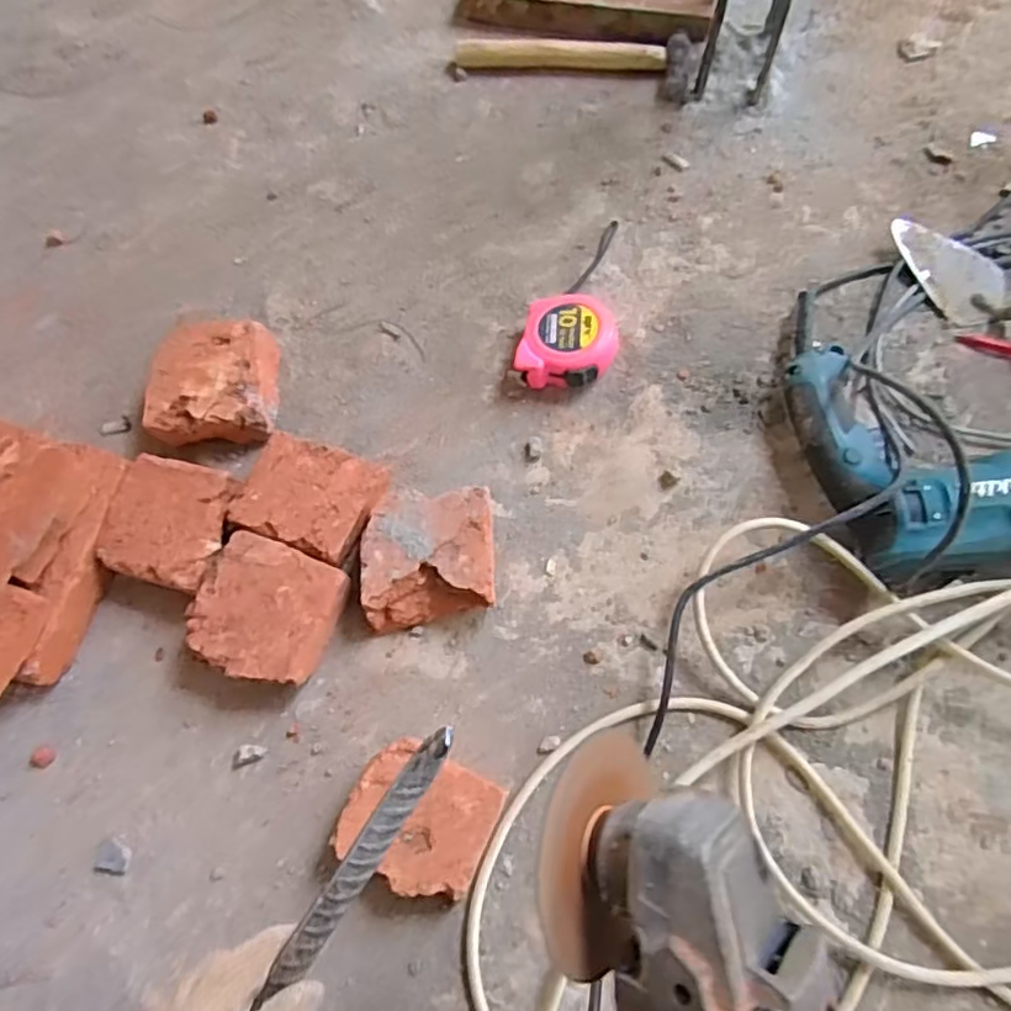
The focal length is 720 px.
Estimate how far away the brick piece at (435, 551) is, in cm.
61.3
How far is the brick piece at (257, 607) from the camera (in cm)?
60.1
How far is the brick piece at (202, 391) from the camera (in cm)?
68.0
